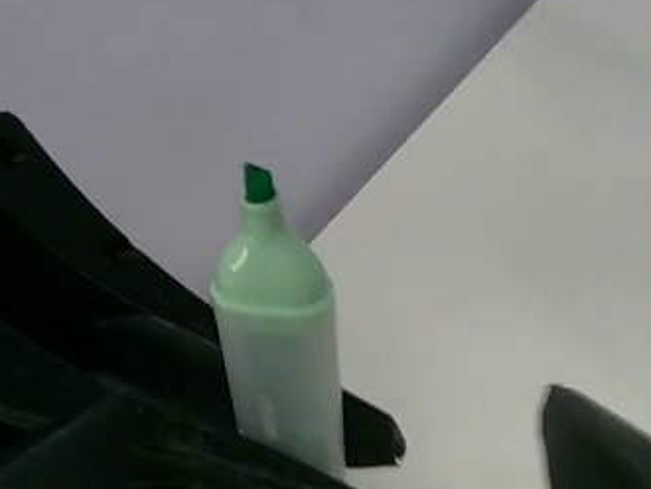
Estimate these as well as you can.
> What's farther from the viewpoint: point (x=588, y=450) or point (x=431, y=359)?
point (x=431, y=359)
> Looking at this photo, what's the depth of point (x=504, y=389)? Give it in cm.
~45.9 cm
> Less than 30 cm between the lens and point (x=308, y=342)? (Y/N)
Y
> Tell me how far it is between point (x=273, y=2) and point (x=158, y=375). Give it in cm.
~45.7 cm
